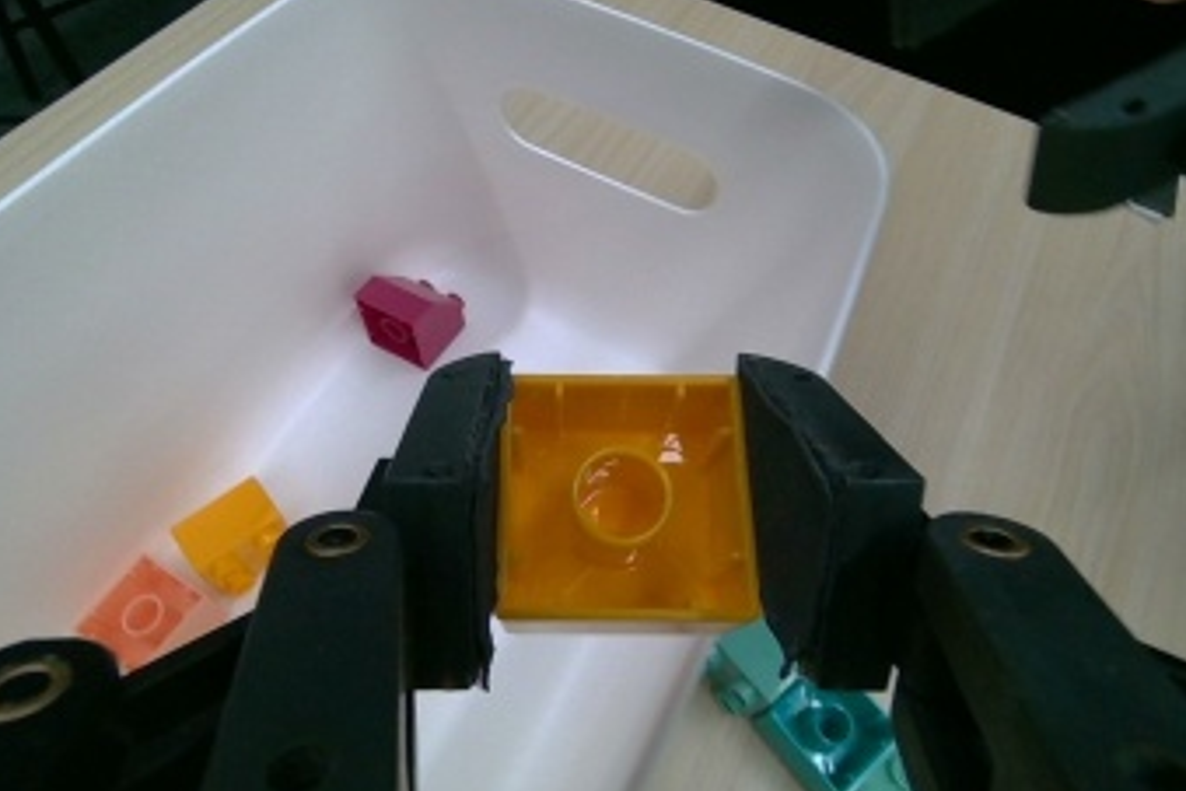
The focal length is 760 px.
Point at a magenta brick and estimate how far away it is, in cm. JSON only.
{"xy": [404, 313], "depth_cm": 30.3}
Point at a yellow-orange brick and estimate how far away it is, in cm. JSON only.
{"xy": [620, 519], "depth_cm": 9.8}
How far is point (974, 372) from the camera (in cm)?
34.7
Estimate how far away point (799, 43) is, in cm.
47.0
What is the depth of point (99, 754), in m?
0.056
